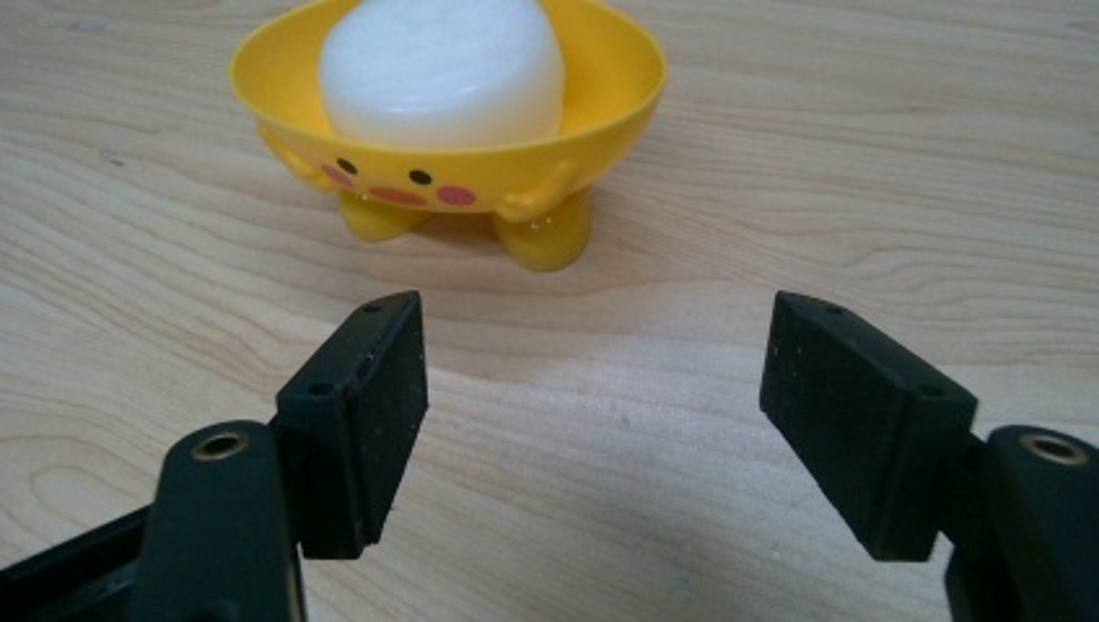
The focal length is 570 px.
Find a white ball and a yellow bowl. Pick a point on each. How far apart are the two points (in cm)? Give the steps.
White ball: pixel (441, 68), depth: about 13.8 cm
Yellow bowl: pixel (519, 182), depth: about 13.9 cm
Offset across the image: about 3.4 cm
Depth offset = 13.9 - 13.8 = 0.1 cm
Total distance = sqrt(offset across the image^2 + depth offset^2) = sqrt(3.4^2 + 0.1^2) = 3.4 cm
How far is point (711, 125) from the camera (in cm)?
20.6
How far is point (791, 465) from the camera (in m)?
0.14
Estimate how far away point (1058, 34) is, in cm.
21.4
